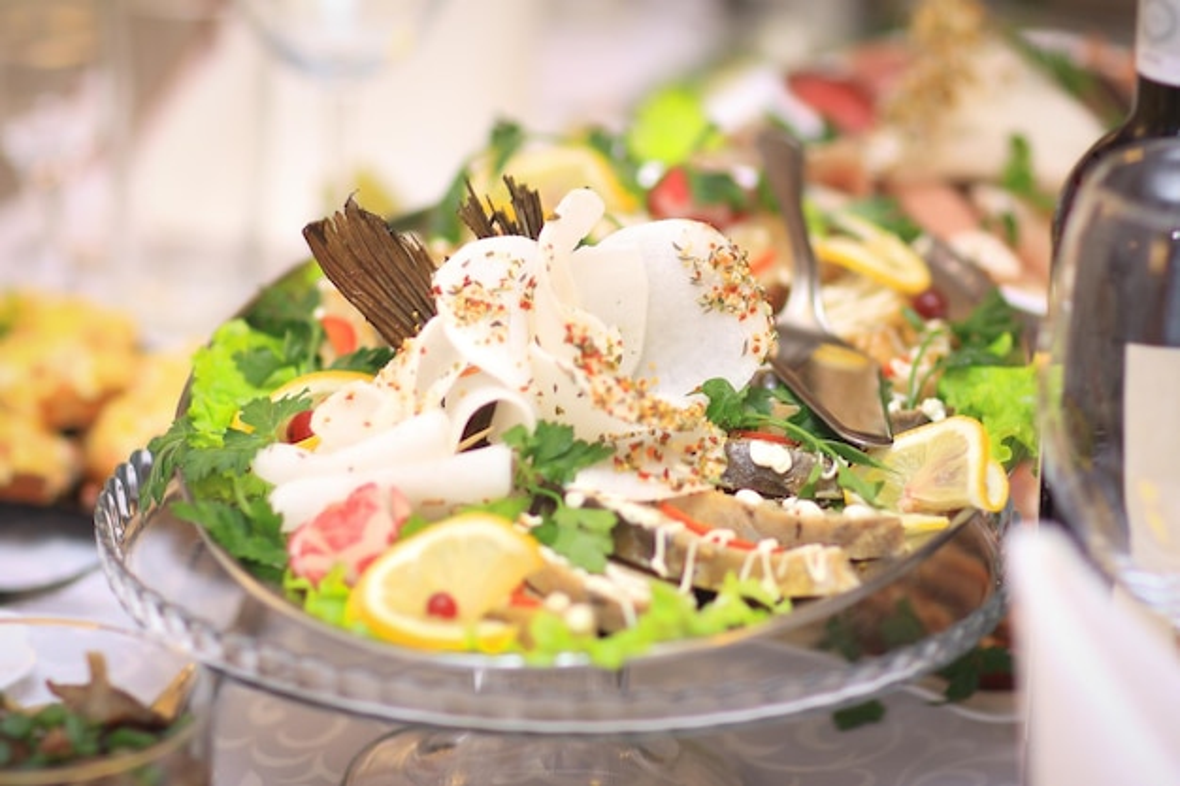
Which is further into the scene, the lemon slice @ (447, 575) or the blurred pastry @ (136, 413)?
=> the blurred pastry
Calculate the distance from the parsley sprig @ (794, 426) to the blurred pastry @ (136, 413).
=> 0.390 meters
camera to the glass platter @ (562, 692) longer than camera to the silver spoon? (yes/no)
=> no
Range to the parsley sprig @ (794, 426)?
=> 0.864 meters
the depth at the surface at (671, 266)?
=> 0.856 meters
